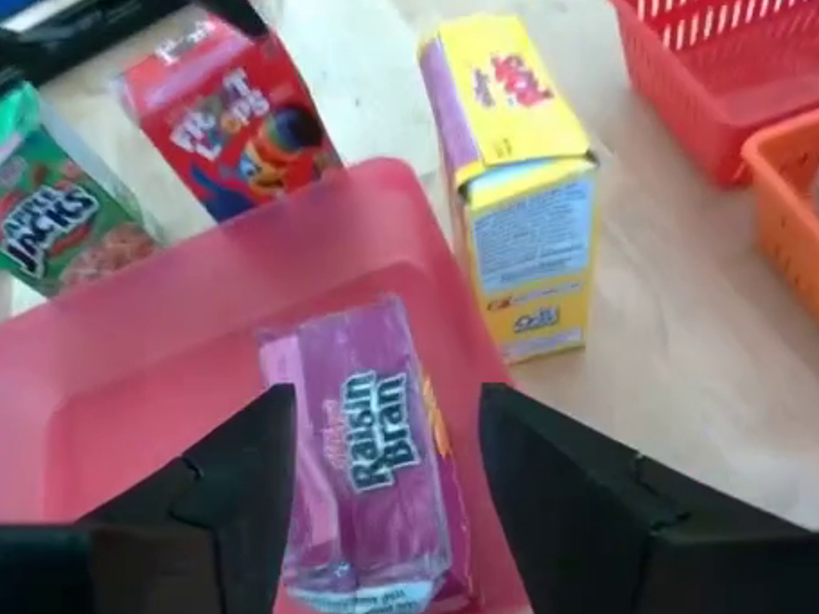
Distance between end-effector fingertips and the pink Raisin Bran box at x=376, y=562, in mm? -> 42
